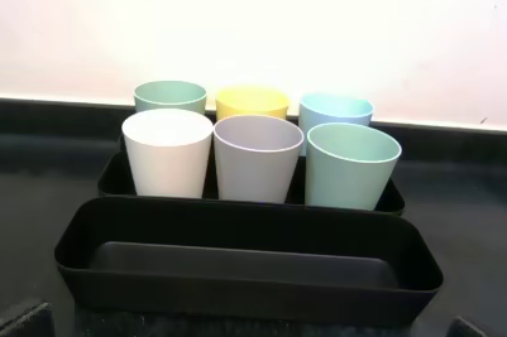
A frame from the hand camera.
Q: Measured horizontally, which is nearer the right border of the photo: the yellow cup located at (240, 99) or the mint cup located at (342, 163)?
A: The mint cup.
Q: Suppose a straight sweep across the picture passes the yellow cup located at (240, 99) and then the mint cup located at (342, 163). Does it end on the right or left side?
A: Right.
